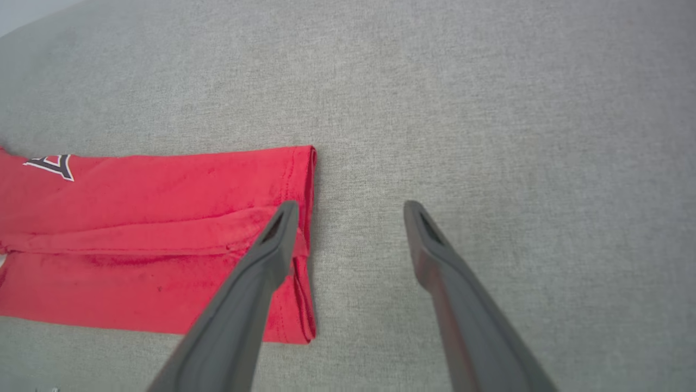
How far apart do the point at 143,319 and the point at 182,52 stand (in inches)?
9.53

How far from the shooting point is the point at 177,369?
0.171 ft

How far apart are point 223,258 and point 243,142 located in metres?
0.089

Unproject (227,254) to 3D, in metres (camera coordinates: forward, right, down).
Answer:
(0.188, -0.085, 0.043)

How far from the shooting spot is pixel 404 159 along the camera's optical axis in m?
0.184

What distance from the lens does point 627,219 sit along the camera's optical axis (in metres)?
0.154

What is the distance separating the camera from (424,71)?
0.650ft

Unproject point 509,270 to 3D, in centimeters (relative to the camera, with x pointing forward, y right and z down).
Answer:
(16.0, 9.8, 4.7)

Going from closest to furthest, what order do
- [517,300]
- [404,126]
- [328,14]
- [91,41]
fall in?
1. [517,300]
2. [404,126]
3. [328,14]
4. [91,41]

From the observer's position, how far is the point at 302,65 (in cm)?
22.0

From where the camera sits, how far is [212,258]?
0.627ft

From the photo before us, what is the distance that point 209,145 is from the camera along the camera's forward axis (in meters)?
0.216

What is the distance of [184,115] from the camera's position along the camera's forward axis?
0.757ft

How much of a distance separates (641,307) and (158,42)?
45.0 centimetres

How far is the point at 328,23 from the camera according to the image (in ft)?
0.752

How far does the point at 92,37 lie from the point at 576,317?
0.548 metres

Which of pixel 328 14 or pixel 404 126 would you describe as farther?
pixel 328 14

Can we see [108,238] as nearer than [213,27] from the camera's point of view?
Yes

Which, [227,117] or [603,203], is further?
[227,117]

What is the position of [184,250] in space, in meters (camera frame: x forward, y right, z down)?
(0.189, -0.116, 0.041)

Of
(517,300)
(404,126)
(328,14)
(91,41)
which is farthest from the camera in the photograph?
(91,41)

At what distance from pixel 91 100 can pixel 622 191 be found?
462 millimetres

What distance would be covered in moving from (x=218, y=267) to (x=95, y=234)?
0.112m
